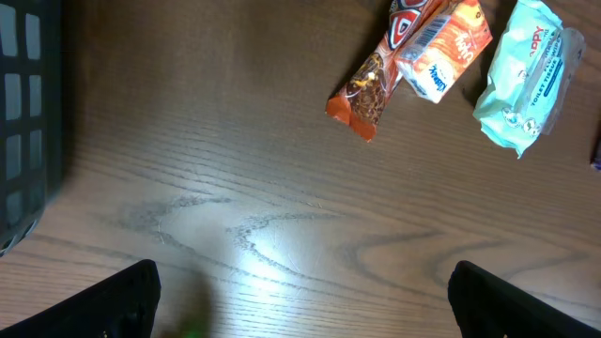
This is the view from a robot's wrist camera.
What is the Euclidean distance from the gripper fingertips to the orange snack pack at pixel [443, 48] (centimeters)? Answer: The orange snack pack at pixel [443, 48] is 22.1cm away.
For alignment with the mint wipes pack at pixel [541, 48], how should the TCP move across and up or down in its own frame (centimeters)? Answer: To center the mint wipes pack at pixel [541, 48] on the tool axis, the gripper moves 19.7cm to the right and 5.2cm up.
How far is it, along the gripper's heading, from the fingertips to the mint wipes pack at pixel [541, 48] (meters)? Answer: That'd be 0.198m.
